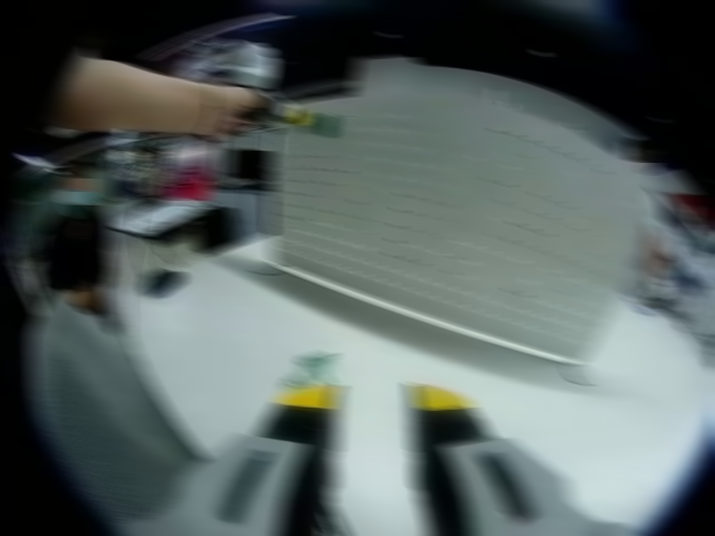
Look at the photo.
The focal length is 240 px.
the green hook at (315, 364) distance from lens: 279 millimetres
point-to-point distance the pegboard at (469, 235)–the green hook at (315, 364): 284 millimetres
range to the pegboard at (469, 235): 330 millimetres
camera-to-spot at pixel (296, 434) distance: 63 millimetres
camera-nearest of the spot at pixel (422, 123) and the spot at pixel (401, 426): The spot at pixel (401, 426)
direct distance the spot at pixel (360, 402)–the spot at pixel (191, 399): 207 millimetres
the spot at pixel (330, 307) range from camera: 414 millimetres
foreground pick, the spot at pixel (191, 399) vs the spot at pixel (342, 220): The spot at pixel (191, 399)
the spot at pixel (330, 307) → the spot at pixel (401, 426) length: 247 millimetres
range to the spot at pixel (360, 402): 244 millimetres
